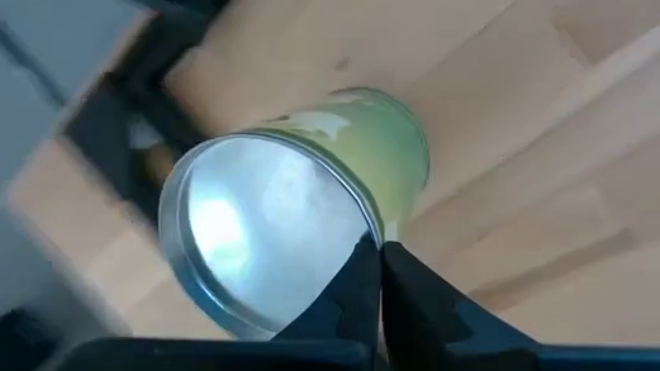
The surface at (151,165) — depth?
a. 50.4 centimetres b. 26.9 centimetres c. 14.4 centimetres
b
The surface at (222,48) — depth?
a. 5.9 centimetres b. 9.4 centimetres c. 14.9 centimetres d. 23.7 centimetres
d
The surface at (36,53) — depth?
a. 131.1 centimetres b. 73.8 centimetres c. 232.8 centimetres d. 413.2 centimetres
a
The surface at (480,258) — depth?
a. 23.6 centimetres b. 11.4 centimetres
a
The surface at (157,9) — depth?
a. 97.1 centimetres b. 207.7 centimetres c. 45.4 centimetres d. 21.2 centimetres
d
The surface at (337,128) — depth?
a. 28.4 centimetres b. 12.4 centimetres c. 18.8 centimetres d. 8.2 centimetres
b
